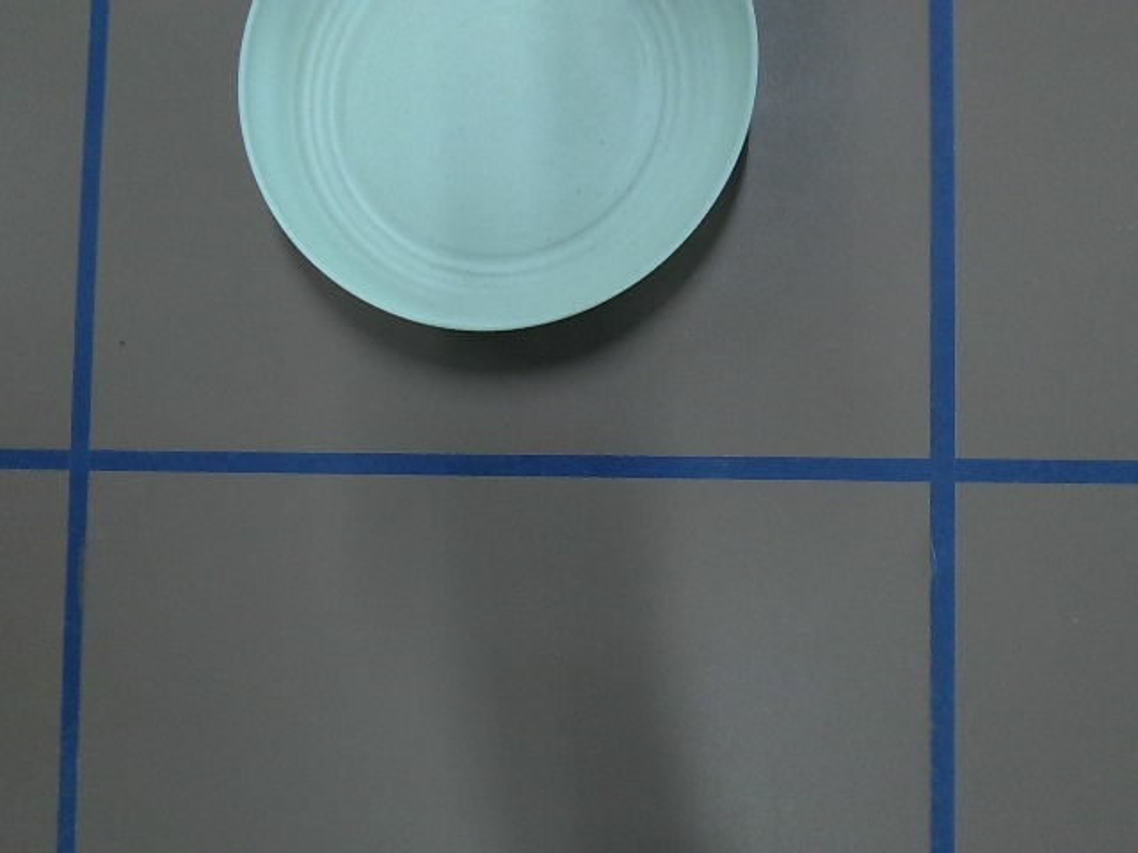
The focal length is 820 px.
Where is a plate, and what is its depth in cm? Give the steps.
Pixel: (484, 164)
Endpoints: (251, 165), (733, 165)
Size in pixels = 733 − 251 = 482 px
True size ≈ 21.2 cm
Depth = focal length × true size / size in pixels = 820 × 21.2 / 482 = 36.1 cm
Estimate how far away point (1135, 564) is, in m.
0.350
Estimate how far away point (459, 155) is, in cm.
38.2
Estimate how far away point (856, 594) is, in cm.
36.3
